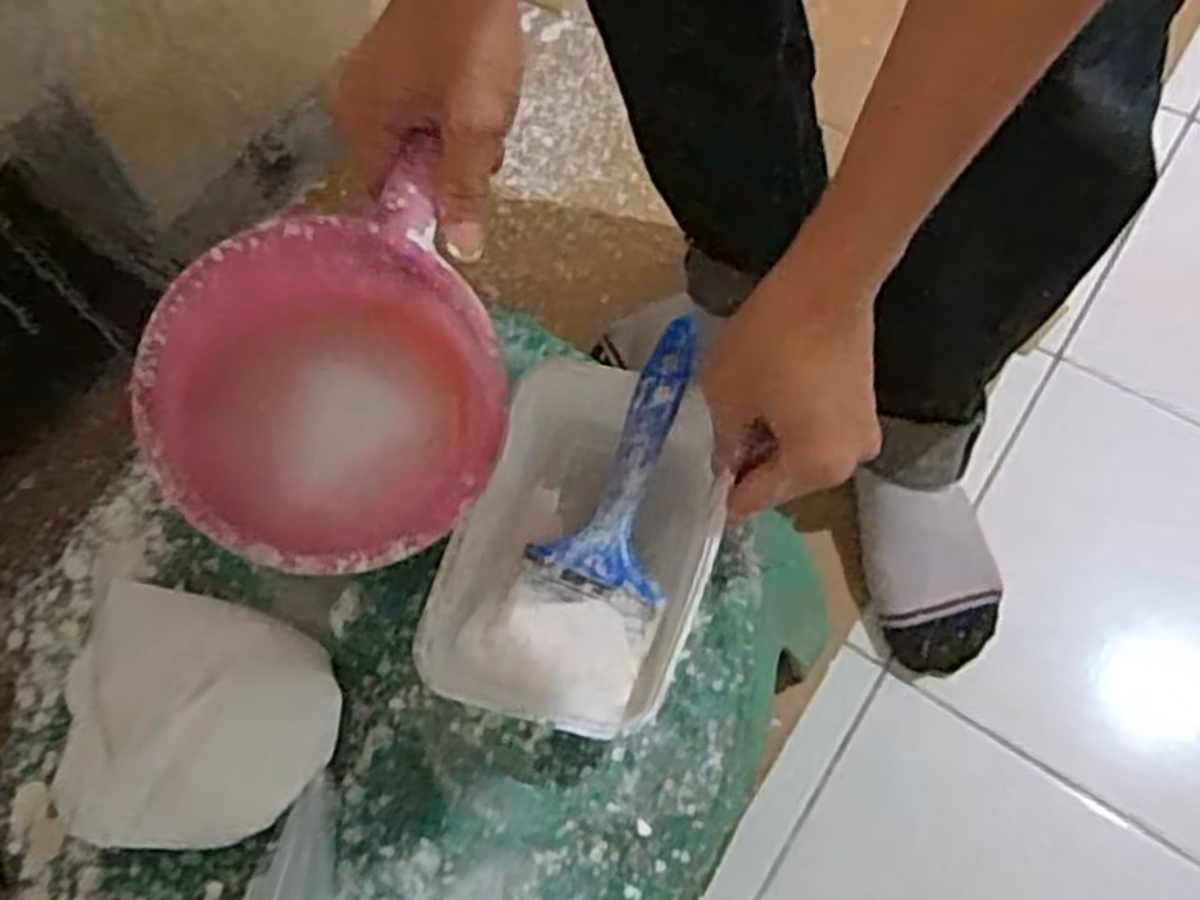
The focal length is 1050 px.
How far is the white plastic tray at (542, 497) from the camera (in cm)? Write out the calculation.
Edge pixels: (629, 372), (506, 717)
Physical span ~ 18.1 cm
Apparent span = sqrt((629 - 506)**2 + (717 - 372)**2) = 366 px
Distance = focal length * physical span / apparent span = 1050 * 18.1 / 366 = 51.9 cm
